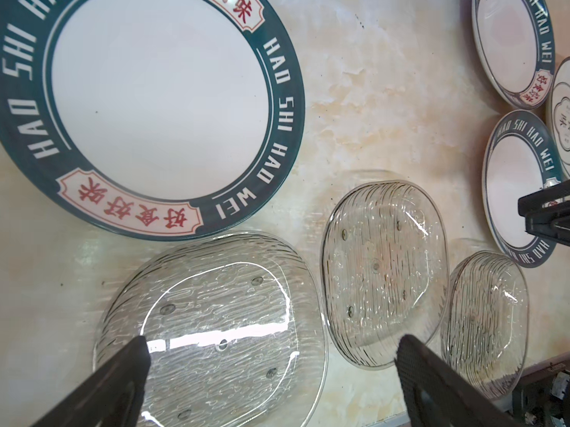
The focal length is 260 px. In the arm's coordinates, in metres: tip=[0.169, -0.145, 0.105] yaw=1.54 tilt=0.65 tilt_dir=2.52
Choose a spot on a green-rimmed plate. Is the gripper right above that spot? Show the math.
Green-rimmed plate: at (158, 105)
Where the gripper would land: (219, 285)
Gap right in the picture: about -0.041 m
Gap up in the picture: about 0.112 m
Picture right, in the arm's axes = (cos(yaw), sin(yaw)) = (cos(1.54), sin(1.54)) = (0.031, 1.000)
Picture up, in the arm's axes = (-sin(yaw), cos(yaw)) = (-1.000, 0.031)
Move = gap right * picture right + gap up * picture up = -0.041 * (0.031, 1.000) + 0.112 * (-1.000, 0.031) = (-0.113, -0.038) m
Target = tip + move = (0.169, -0.145) + (-0.113, -0.038) = (0.056, -0.183) m
Length of the move = sqrt((-0.113)^2 + (-0.038)^2) = 0.119 m
Lined up (within 0.02 m)? 0.119 >= 0.02, so no
